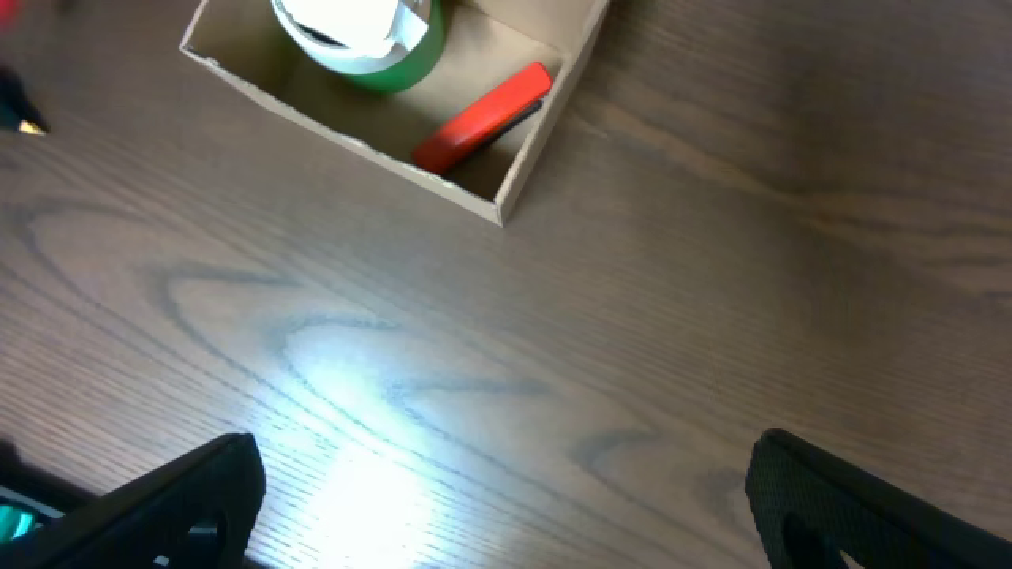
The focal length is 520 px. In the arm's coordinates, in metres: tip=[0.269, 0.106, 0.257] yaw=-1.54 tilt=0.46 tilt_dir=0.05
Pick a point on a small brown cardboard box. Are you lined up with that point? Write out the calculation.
Small brown cardboard box: pixel (508, 33)
Going straight down, the gripper lands at: (506, 343)
Error right in the picture ≈ 0.001 m
Error up in the picture ≈ 0.219 m
Picture right, in the arm's axes = (cos(yaw), sin(yaw)) = (cos(-1.54), sin(-1.54)) = (0.031, -1.000)
Picture up, in the arm's axes = (-sin(yaw), cos(yaw)) = (1.000, 0.031)
Move = error right · picture right + error up · picture up = 0.001 · (0.031, -1.000) + 0.219 · (1.000, 0.031) = (0.219, 0.006) m
Target = tip + move = (0.269, 0.106) + (0.219, 0.006) = (0.488, 0.112) m
Length of the move = √(0.219² + 0.006²) = 0.219 m
Lined up (within 0.02 m)? 0.219 ≥ 0.02, so no
